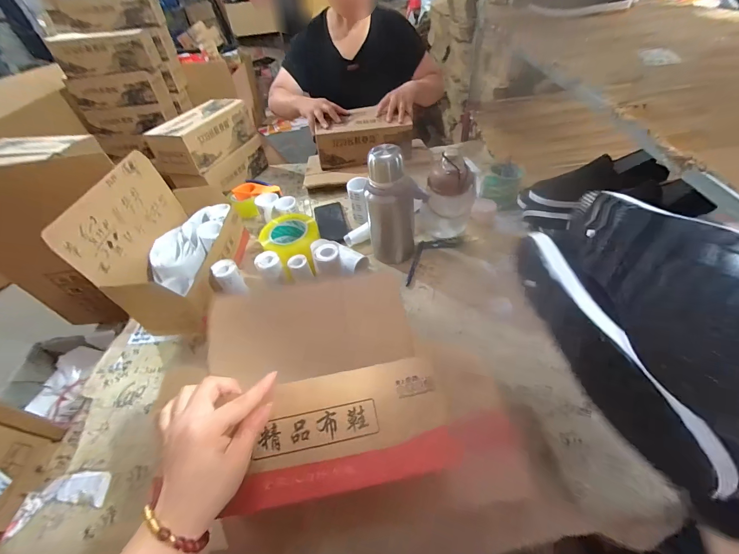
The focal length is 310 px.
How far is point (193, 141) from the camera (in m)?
0.879
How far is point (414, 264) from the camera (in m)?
0.677
